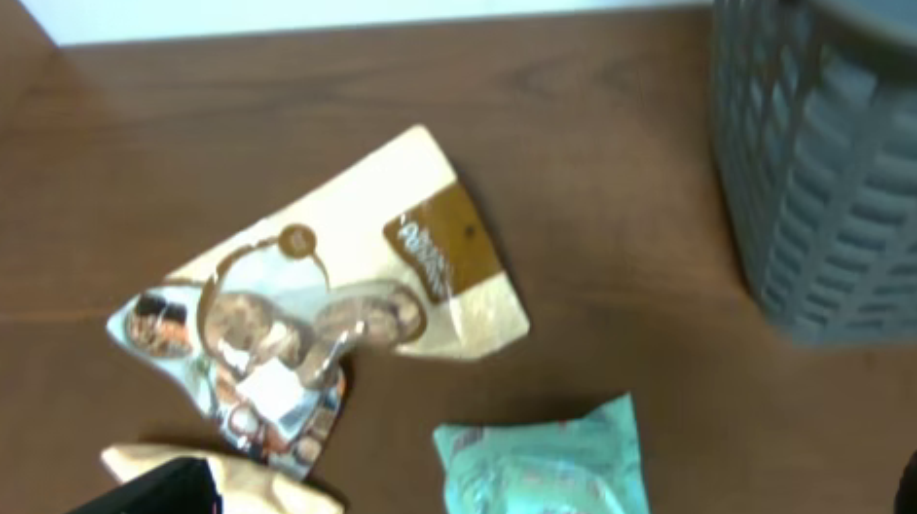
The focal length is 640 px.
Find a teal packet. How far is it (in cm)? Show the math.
Location: (540, 474)
Endpoints: (445, 497), (639, 466)
Apparent span = √((639 − 445)² + (497 − 466)²) = 196 px
Real span ≈ 11.2 cm
Depth = focal length × real span ÷ apparent span = 640 × 11.2 ÷ 196 = 36.6 cm
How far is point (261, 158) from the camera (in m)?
0.570
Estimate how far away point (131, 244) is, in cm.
53.2
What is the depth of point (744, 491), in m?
0.372
